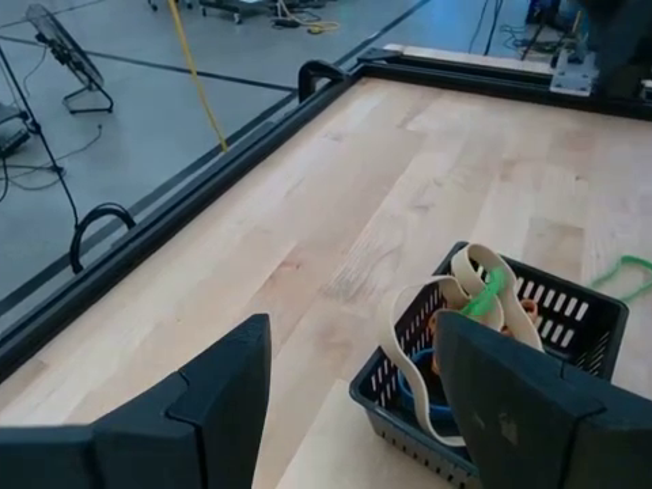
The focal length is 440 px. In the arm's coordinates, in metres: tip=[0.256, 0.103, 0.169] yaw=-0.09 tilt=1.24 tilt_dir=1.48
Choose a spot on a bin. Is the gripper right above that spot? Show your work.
Bin: at (355, 394)
Spot straight below the gripper: below the image
Gap right in the image ≈ 0.012 m
Gap up in the image ≈ 0.053 m
Image right, in the arm's axes = (cos(yaw), sin(yaw)) = (cos(-0.09), sin(-0.09)) = (0.996, -0.090)
Image up, in the arm's axes = (-sin(yaw), cos(yaw)) = (0.090, 0.996)
Move = gap right × image right + gap up × image up = 0.012 × (0.996, -0.090) + 0.053 × (0.090, 0.996) = (0.017, 0.052) m
Target = tip + move = (0.256, 0.103) + (0.017, 0.052) = (0.273, 0.155) m
Length of the move = √(0.017² + 0.052²) = 0.055 m
Lined up (within 0.02 m)? 0.055 ≥ 0.02, so no
